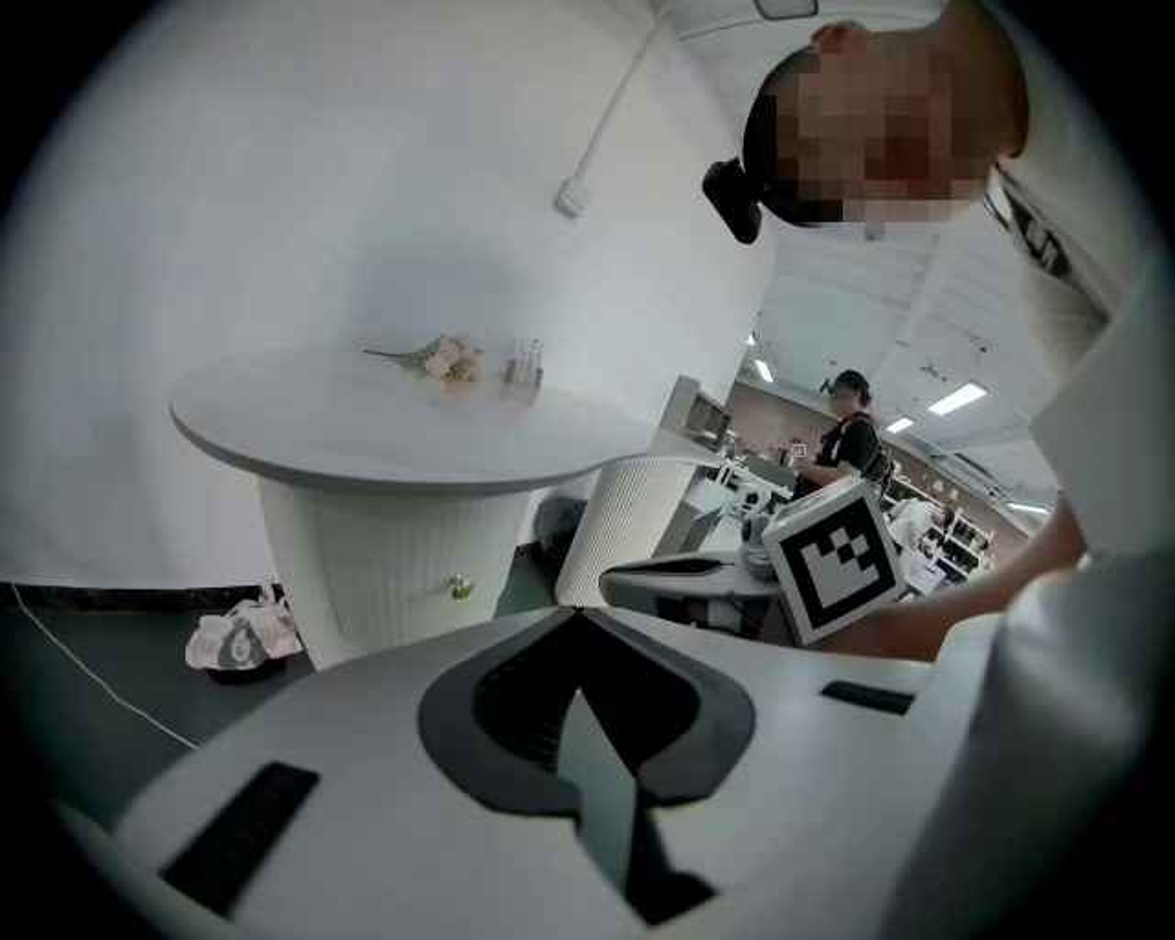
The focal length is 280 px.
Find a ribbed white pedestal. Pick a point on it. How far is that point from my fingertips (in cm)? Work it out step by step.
Where the fingertips would meet: pixel (603, 599), depth ≈ 11.0 cm
Ribbed white pedestal: pixel (634, 500), depth ≈ 85.6 cm
Ahead = object depth - fingertip depth = 85.6 - 11.0 = 74.6 cm
Right of the fingertips ≈ 14.9 cm
Down from the fingertips ≈ 3.4 cm
Straight-line distance = sqrt(ahead^2 + right^2 + down^2) = sqrt(74.6^2 + 14.9^2 + 3.4^2) = 76.1 cm
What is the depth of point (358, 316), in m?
0.46
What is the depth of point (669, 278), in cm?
106.0
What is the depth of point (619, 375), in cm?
113.5
